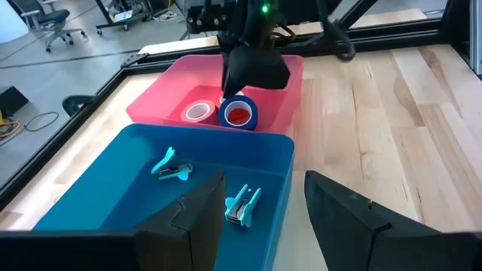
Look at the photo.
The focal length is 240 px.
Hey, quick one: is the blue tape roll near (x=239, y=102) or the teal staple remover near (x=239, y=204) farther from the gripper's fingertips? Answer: the blue tape roll
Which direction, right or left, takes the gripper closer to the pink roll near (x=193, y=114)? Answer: left
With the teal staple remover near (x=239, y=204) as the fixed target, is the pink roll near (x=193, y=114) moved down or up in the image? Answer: down
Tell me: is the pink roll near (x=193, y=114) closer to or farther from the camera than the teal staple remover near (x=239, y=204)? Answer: farther
